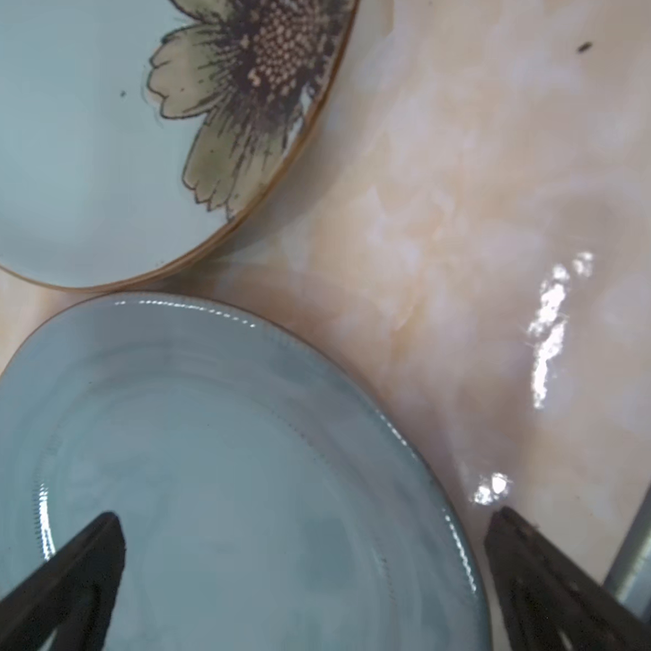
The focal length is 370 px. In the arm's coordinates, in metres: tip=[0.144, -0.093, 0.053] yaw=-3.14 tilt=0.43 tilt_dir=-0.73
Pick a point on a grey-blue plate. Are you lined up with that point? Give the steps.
Grey-blue plate: at (163, 412)
Spot straight below the gripper: (331, 460)
Error right in the picture: about -0.071 m
Error up in the picture: about 0.006 m
Picture right, in the arm's axes = (cos(yaw), sin(yaw)) = (cos(-3.14), sin(-3.14)) = (-1.000, -0.002)
Picture up, in the arm's axes = (-sin(yaw), cos(yaw)) = (0.002, -1.000)
Move = error right * picture right + error up * picture up = -0.071 * (-1.000, -0.002) + 0.006 * (0.002, -1.000) = (0.071, -0.006) m
Target = tip + move = (0.144, -0.093) + (0.071, -0.006) = (0.215, -0.099) m
Length of the move = sqrt(0.071^2 + (-0.006)^2) = 0.071 m
Lined up (within 0.02 m)? 0.071 >= 0.02, so no
